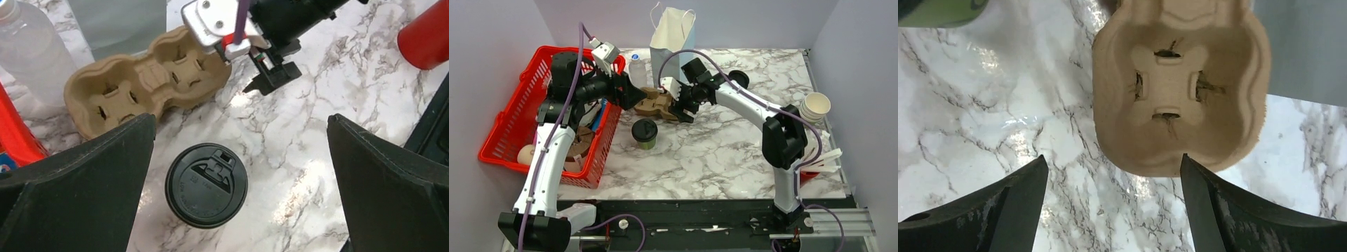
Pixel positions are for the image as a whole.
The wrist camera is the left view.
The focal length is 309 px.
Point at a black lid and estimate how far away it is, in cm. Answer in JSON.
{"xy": [206, 185], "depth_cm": 32.8}
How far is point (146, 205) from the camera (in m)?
0.410
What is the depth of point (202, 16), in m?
0.244
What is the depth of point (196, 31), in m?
0.244
